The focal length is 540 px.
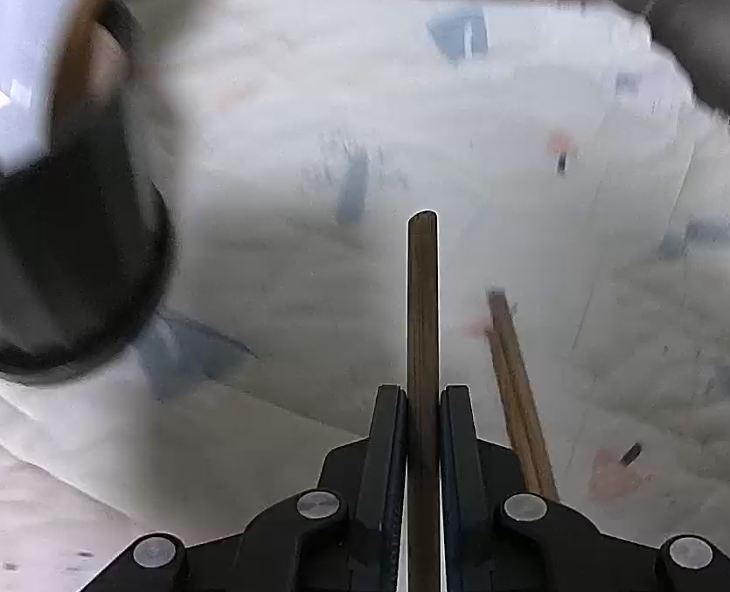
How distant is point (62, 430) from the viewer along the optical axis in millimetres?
181

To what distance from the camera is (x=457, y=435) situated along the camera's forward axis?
101mm

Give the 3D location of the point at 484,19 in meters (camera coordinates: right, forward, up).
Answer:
(0.076, 0.317, 0.183)

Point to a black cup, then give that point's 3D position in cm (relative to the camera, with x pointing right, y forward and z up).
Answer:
(17, 248), at (-9.8, 12.7, 1.1)

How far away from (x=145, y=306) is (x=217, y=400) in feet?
0.153

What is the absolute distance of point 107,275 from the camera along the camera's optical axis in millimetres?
173

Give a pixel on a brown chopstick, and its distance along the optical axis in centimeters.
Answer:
(421, 299), 12.8 centimeters

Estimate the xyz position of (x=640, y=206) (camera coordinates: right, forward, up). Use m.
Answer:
(0.172, 0.303, 0.055)

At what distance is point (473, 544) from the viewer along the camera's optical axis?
7.5cm

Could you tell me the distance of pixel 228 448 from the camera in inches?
7.60

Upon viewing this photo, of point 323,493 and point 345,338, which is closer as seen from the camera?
point 323,493

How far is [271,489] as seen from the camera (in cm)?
18.8

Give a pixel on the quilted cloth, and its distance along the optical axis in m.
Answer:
[338, 108], 0.289 m

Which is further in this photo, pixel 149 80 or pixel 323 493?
pixel 149 80

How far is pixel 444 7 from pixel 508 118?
0.085m

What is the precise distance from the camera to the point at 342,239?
248mm

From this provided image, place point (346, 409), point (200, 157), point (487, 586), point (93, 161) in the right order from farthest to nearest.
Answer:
1. point (200, 157)
2. point (346, 409)
3. point (93, 161)
4. point (487, 586)

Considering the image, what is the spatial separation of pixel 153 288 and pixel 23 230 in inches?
3.31

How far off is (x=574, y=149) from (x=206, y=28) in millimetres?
234

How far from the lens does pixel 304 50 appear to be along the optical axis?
0.935ft
